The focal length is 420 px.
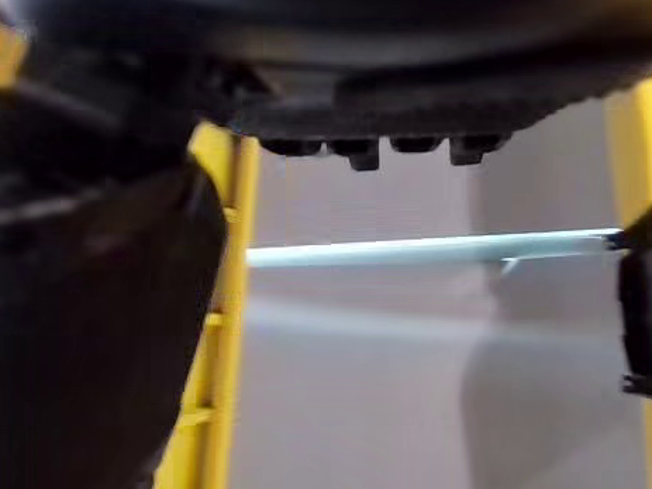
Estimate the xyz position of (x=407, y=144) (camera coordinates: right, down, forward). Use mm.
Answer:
(18, -22, 92)

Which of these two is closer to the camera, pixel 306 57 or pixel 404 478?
pixel 306 57

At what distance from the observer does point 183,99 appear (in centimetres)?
5.8

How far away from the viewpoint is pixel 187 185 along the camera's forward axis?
0.06 metres

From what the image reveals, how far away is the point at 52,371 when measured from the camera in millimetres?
48

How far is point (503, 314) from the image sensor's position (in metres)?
0.67

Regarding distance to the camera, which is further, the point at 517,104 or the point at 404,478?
the point at 404,478

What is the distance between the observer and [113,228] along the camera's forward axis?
5.0cm

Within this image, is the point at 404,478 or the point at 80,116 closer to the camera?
the point at 80,116

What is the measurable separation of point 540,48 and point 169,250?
0.175 ft

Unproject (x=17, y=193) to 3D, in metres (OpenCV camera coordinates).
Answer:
(-0.029, -0.005, 0.041)

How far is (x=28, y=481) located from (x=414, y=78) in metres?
0.07

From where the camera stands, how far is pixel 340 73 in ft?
0.18

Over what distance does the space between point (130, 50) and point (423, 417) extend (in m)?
0.69

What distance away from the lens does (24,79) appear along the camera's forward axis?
4.9 centimetres

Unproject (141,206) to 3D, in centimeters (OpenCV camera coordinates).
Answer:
(-2.3, -0.5, 5.4)

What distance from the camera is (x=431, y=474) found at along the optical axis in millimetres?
640

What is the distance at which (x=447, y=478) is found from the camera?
2.081 feet

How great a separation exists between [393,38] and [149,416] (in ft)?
0.20

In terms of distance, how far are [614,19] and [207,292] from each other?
0.219ft

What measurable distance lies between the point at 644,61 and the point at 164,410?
0.08 metres
